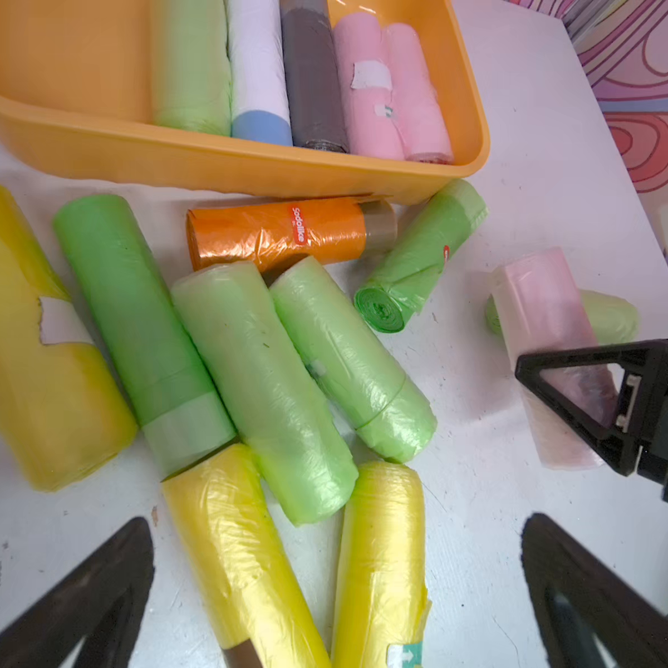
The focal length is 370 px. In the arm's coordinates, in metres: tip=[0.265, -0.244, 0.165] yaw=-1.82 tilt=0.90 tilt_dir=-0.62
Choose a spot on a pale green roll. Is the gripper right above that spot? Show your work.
Pale green roll: at (351, 365)
Going straight down, the gripper lands at: (242, 507)
Offset right in the picture ≈ 0.060 m
Offset up in the picture ≈ 0.074 m
Picture right, in the arm's axes = (cos(yaw), sin(yaw)) = (cos(-1.82), sin(-1.82)) = (-0.247, -0.969)
Picture up, in the arm's axes = (-sin(yaw), cos(yaw)) = (0.969, -0.247)
Move = offset right × picture right + offset up × picture up = 0.060 × (-0.247, -0.969) + 0.074 × (0.969, -0.247) = (0.057, -0.076) m
Target = tip + move = (0.265, -0.244) + (0.057, -0.076) = (0.322, -0.320) m
Distance to move = √(0.057² + (-0.076)²) = 0.095 m
Lined up (within 0.02 m)? 0.095 ≥ 0.02, so no
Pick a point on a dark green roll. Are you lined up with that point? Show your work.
Dark green roll: at (392, 295)
Going straight down, the gripper lands at: (242, 507)
Offset right in the picture ≈ 0.092 m
Offset up in the picture ≈ 0.122 m
Picture right, in the arm's axes = (cos(yaw), sin(yaw)) = (cos(-1.82), sin(-1.82)) = (-0.247, -0.969)
Picture up, in the arm's axes = (-sin(yaw), cos(yaw)) = (0.969, -0.247)
Move = offset right × picture right + offset up × picture up = 0.092 × (-0.247, -0.969) + 0.122 × (0.969, -0.247) = (0.095, -0.119) m
Target = tip + move = (0.265, -0.244) + (0.095, -0.119) = (0.360, -0.363) m
Distance to move = √(0.095² + (-0.119)²) = 0.152 m
Lined up (within 0.02 m)? 0.152 ≥ 0.02, so no
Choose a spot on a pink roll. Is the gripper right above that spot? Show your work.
Pink roll: at (373, 137)
Going straight down, the gripper lands at: (242, 507)
Offset right in the picture ≈ 0.078 m
Offset up in the picture ≈ 0.242 m
Picture right, in the arm's axes = (cos(yaw), sin(yaw)) = (cos(-1.82), sin(-1.82)) = (-0.247, -0.969)
Picture up, in the arm's axes = (-sin(yaw), cos(yaw)) = (0.969, -0.247)
Move = offset right × picture right + offset up × picture up = 0.078 × (-0.247, -0.969) + 0.242 × (0.969, -0.247) = (0.215, -0.135) m
Target = tip + move = (0.265, -0.244) + (0.215, -0.135) = (0.480, -0.379) m
Distance to move = √(0.215² + (-0.135)²) = 0.254 m
Lined up (within 0.02 m)? 0.254 ≥ 0.02, so no
